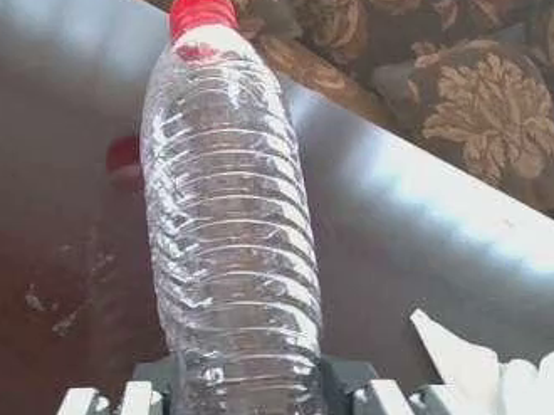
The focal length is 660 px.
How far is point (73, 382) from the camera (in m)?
0.221
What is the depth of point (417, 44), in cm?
130.4
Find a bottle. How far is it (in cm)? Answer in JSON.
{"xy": [230, 236], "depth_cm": 23.6}
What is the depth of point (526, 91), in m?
1.270
